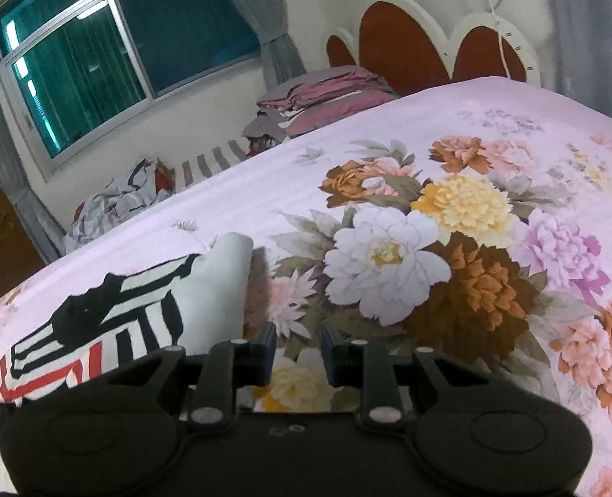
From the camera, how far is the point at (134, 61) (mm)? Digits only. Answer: 1360
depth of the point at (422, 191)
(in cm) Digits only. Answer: 33.7
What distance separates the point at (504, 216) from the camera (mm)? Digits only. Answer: 267
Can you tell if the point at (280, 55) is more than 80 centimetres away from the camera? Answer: yes
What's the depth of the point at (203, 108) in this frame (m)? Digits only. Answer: 1.633
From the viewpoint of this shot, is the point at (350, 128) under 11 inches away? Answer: no
